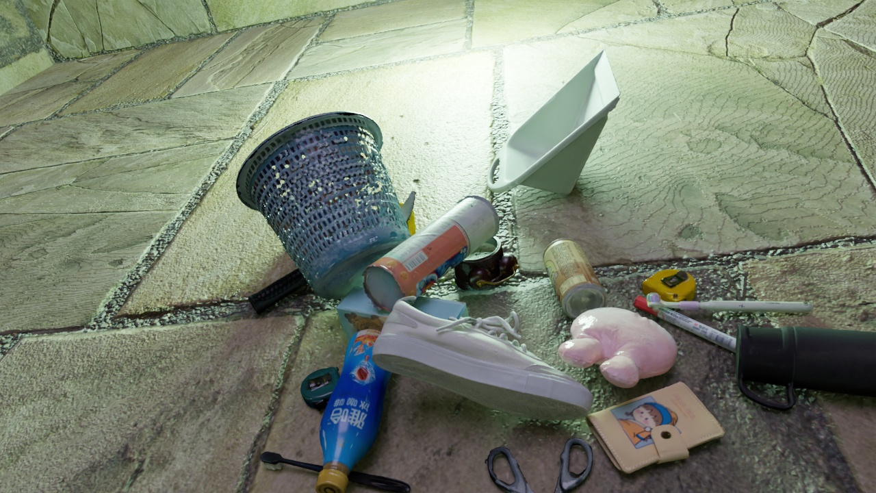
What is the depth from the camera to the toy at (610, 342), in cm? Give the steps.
Edge pixels: (571, 324), (670, 369)
Physical size across the line of sight ≈ 12.3 cm
Size in the image = √((670 - 571)² + (369 - 324)²) = 109 px
Focal length ≈ 630 px
Depth = focal length · physical size / size in the image = 630 · 12.3 / 109 = 71.1 cm
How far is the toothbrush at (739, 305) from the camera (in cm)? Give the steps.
Edge pixels: (645, 299), (810, 310)
Physical size across the line of sight ≈ 20.1 cm
Size in the image = √((810 - 645)² + (310 - 299)²) = 165 px
Depth = focal length · physical size / size in the image = 630 · 20.1 / 165 = 76.7 cm
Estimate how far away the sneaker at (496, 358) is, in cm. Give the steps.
Edge pixels: (385, 320), (592, 395)
Physical size across the line of sight ≈ 24.4 cm
Size in the image = √((592 - 385)² + (395 - 320)²) = 220 px
Depth = focal length · physical size / size in the image = 630 · 24.4 / 220 = 69.9 cm
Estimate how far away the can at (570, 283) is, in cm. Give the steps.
Edge pixels: (556, 239), (586, 310)
Physical size across the line of sight ≈ 10.4 cm
Size in the image = √((586 - 556)² + (310 - 239)²) = 77 px
Depth = focal length · physical size / size in the image = 630 · 10.4 / 77 = 85.1 cm
